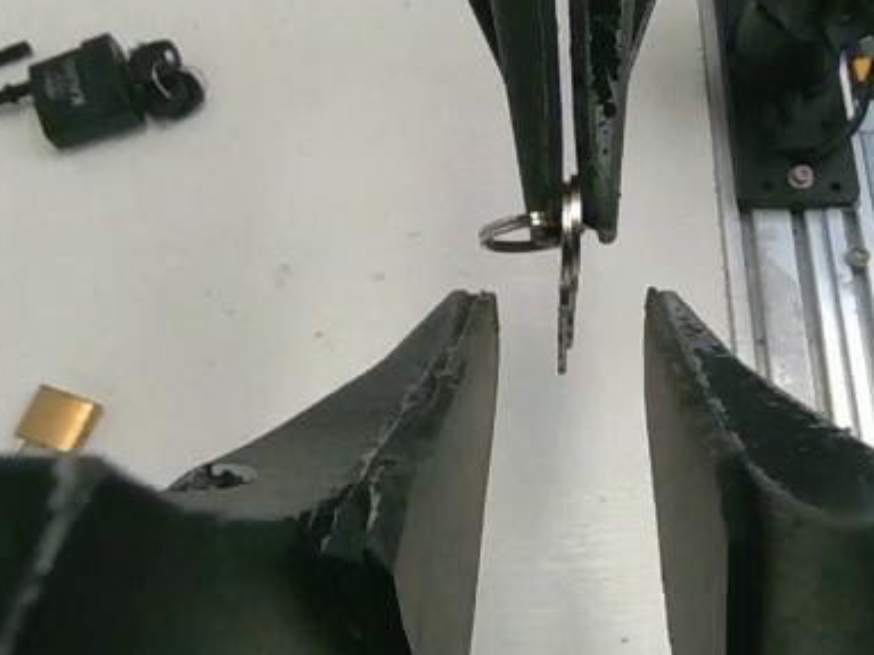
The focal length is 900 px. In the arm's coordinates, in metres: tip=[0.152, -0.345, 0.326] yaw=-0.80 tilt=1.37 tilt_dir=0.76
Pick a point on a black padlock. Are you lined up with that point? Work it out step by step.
Black padlock: pixel (94, 92)
Where the gripper would land if lowered straight down: (545, 546)
Error right in the picture ≈ -0.250 m
Error up in the picture ≈ 0.222 m
Picture right, in the arm's axes = (cos(yaw), sin(yaw)) = (cos(-0.80), sin(-0.80)) = (0.697, -0.717)
Picture up, in the arm's axes = (-sin(yaw), cos(yaw)) = (0.717, 0.697)
Move = error right * picture right + error up * picture up = -0.250 * (0.697, -0.717) + 0.222 * (0.717, 0.697) = (-0.015, 0.334) m
Target = tip + move = (0.152, -0.345) + (-0.015, 0.334) = (0.137, -0.011) m
Distance to move = sqrt((-0.015)^2 + 0.334^2) = 0.334 m
Lined up (within 0.02 m)? 0.334 >= 0.02, so no
